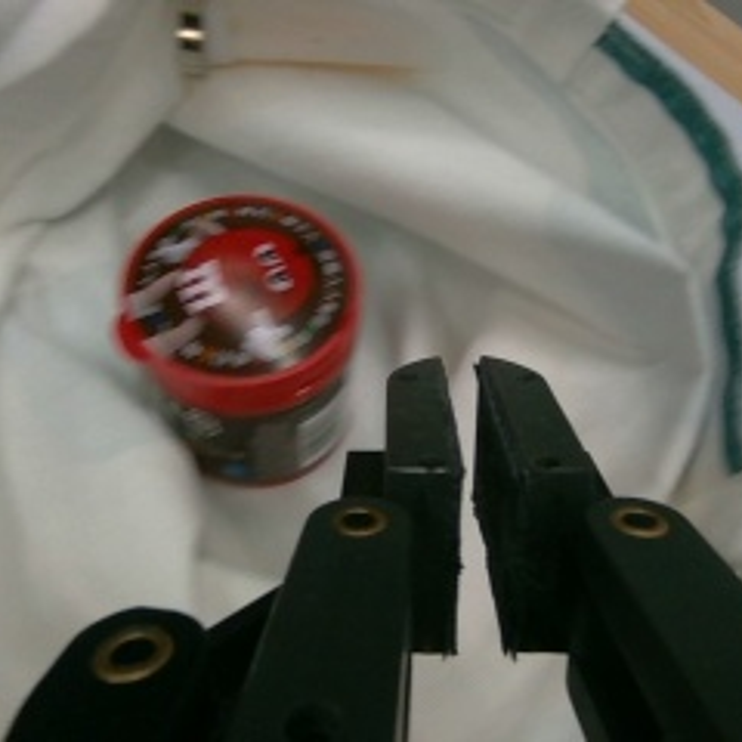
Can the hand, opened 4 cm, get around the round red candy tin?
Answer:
no
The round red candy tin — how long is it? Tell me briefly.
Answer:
8.8 cm or so.
